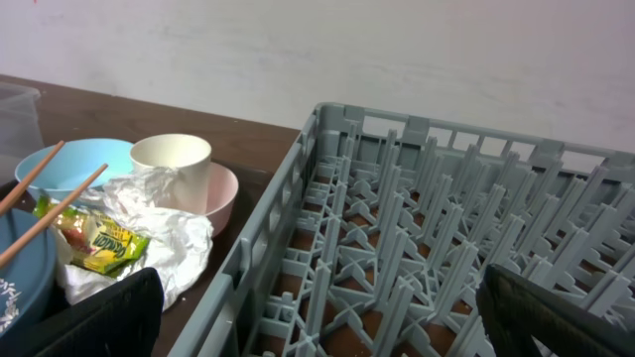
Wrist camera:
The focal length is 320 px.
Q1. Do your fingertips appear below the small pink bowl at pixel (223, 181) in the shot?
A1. Yes.

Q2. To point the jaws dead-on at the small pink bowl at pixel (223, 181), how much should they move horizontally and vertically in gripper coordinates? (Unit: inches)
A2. 4.3 inches left, then 3.6 inches down.

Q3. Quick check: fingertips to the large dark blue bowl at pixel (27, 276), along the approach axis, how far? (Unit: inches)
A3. 4.4 inches.

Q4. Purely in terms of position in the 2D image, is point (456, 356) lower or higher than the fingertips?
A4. Lower.

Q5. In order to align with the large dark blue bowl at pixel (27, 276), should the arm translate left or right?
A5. Left.

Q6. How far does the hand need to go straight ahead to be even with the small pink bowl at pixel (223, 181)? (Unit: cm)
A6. 26.8 centimeters.

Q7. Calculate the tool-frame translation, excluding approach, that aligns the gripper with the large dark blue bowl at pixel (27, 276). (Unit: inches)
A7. 8.4 inches left, then 3.7 inches down.

